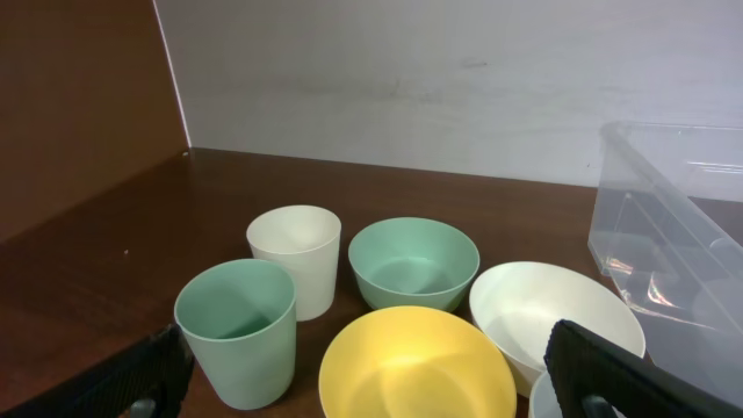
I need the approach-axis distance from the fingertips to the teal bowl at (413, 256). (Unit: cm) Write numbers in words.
twenty-eight centimetres
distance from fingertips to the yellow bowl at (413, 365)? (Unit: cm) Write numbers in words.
twenty-one centimetres
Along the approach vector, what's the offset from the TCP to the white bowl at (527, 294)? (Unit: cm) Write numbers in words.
twenty centimetres
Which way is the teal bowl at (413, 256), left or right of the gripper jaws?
right
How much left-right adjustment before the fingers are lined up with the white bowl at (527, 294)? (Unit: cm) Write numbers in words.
right by fourteen centimetres
